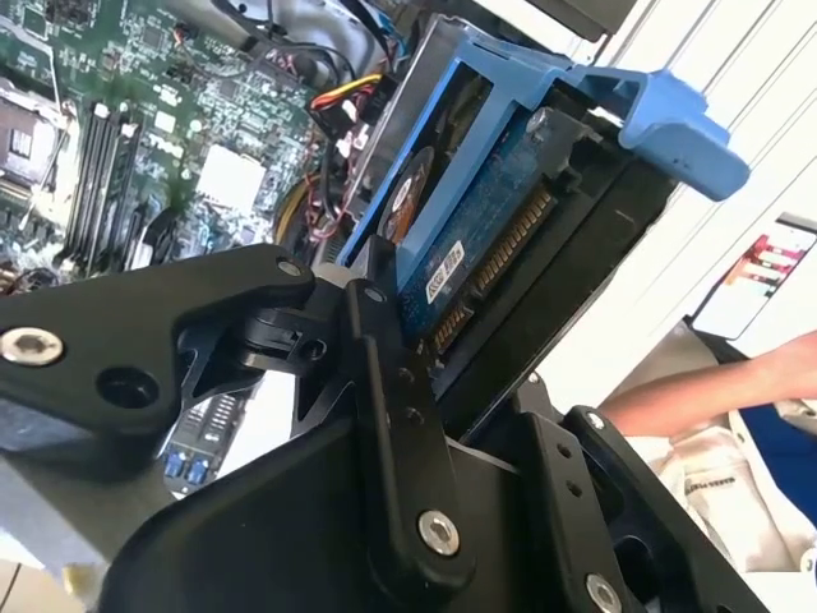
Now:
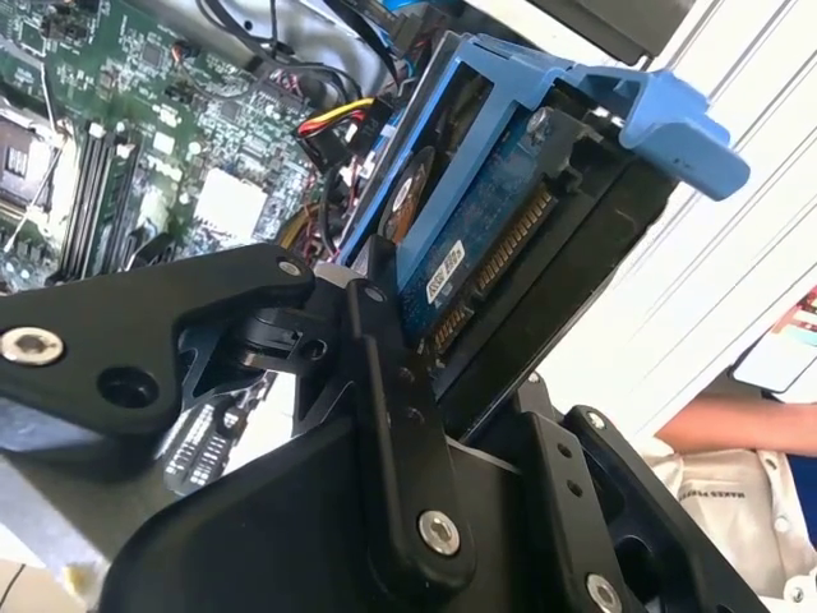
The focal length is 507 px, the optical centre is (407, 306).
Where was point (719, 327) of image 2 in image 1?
[678, 278]
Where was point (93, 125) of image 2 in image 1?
[99, 106]
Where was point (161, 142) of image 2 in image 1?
[162, 121]
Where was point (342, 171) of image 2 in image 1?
[338, 144]
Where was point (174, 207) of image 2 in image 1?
[176, 183]
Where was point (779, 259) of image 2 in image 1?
[728, 214]
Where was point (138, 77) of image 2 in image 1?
[139, 59]
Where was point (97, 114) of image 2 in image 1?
[100, 95]
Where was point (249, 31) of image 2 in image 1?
[244, 13]
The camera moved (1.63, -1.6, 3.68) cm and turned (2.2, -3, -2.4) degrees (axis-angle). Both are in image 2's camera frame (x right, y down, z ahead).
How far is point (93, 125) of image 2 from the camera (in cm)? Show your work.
In image 1: (99, 106)
Lens distortion: small
With the camera's turn undone = (99, 106) rotated by (-2.2, 3, 2.4) degrees = (146, 122)
Parallax in x = 146 - 93 = 53 px
Pixels from centre = 146 - 407 = -261 px
Depth = (focal length * move right - pixels from centre * move ahead) / parallax = (507 * 1.63 - (-261) * 3.68) / 53 = (826.41 - (-960.48)) / 53 = 1786.89 / 53 = 33.7 cm
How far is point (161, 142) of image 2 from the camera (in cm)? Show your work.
In image 1: (162, 121)
Lens distortion: small
With the camera's turn undone = (162, 121) rotated by (-2.2, 3, 2.4) degrees = (204, 138)
Parallax in x = 204 - 161 = 43 px
Pixels from centre = 204 - 407 = -203 px
Depth = (focal length * move right - pixels from centre * move ahead) / parallax = (507 * 1.63 - (-203) * 3.68) / 43 = (826.41 - (-747.04)) / 43 = 1573.45 / 43 = 36.6 cm
